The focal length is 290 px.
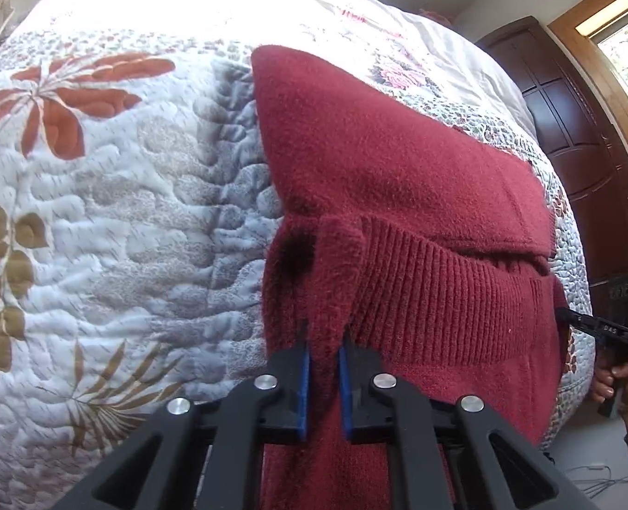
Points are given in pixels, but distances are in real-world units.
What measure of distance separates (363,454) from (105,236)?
6.42 inches

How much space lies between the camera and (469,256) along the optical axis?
17.1cm

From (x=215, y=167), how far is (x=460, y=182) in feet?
0.564

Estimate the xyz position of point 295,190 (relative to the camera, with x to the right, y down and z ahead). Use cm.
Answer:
(-1.0, -3.3, 14.4)

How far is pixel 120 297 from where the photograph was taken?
0.120 m

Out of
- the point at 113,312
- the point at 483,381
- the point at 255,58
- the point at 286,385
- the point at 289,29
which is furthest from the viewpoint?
the point at 289,29

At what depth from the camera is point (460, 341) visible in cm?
14.1

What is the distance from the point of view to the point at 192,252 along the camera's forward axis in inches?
5.76

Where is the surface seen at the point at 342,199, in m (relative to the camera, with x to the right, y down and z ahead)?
(0.015, -0.029, 0.148)

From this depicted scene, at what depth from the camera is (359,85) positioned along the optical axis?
191mm

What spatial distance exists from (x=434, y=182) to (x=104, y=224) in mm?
202

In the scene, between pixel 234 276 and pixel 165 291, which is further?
pixel 234 276

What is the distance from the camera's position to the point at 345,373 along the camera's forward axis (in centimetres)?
8.3

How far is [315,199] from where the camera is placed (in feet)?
0.468

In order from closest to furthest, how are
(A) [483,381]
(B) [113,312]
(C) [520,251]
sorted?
1. (B) [113,312]
2. (A) [483,381]
3. (C) [520,251]

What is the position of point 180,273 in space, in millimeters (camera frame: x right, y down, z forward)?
(-71, 10, 140)

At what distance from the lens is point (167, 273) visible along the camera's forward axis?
0.445 feet

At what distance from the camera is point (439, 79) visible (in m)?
0.665

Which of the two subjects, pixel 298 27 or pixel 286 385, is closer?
pixel 286 385

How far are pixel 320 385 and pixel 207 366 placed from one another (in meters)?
0.068

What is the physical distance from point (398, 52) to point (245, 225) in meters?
0.795

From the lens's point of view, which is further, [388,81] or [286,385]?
[388,81]

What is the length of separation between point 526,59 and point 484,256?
1453 millimetres
